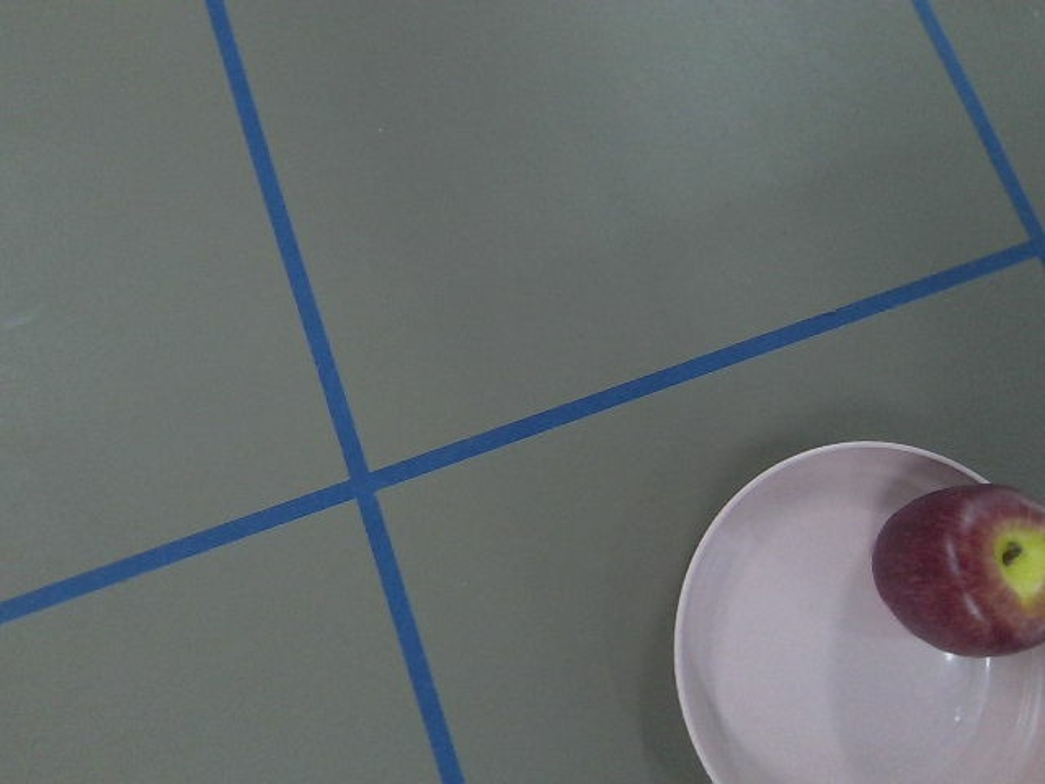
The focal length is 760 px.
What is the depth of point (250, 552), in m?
0.382
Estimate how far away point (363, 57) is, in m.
0.437
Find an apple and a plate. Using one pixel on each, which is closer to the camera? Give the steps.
Apple: at (959, 556), depth ≈ 33.2 cm
Plate: at (807, 686), depth ≈ 37.3 cm
Depths: 33.2 < 37.3
Closer: apple
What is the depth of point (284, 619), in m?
0.377
